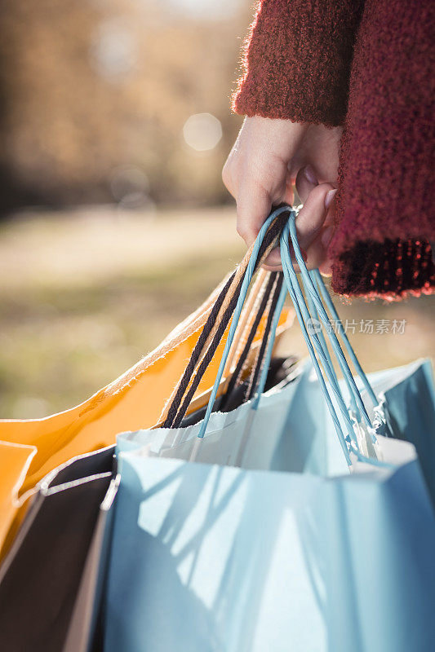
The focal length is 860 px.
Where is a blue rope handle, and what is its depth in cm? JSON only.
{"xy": [311, 345], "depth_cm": 54.4}
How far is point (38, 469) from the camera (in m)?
0.536
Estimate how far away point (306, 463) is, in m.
0.666
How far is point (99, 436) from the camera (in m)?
0.561
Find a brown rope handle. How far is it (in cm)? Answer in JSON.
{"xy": [218, 331], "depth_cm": 54.0}
